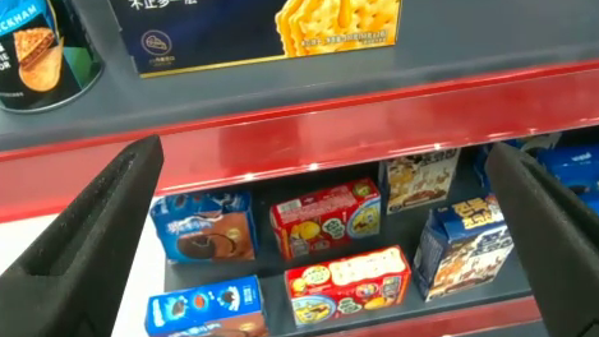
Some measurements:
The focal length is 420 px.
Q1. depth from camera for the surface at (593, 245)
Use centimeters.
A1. It's 8.8 centimeters away.

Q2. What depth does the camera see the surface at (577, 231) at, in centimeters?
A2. Looks like 9.0 centimeters.

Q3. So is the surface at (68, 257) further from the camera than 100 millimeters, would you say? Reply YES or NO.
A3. NO

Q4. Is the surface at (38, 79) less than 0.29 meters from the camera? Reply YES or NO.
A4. YES

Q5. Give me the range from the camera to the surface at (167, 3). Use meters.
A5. 0.219 meters.

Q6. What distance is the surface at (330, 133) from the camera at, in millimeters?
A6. It's 241 millimeters away.

